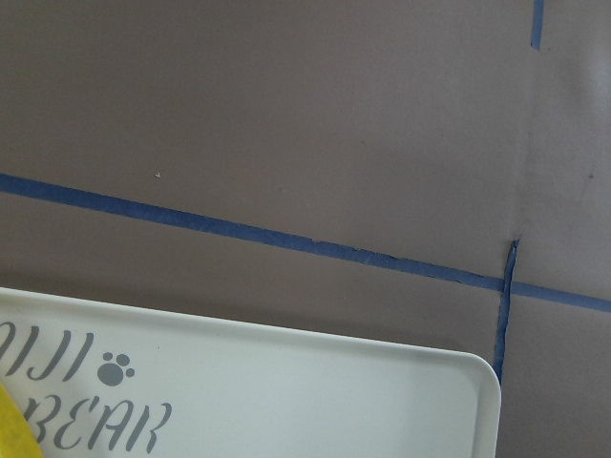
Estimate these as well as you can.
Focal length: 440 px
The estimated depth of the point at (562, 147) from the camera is 38.0 cm.
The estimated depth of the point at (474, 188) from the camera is 34.9 cm.
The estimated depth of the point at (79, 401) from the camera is 25.1 cm.
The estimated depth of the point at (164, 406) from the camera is 26.6 cm.
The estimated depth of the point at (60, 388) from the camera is 24.9 cm.
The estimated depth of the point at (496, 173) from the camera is 35.6 cm.
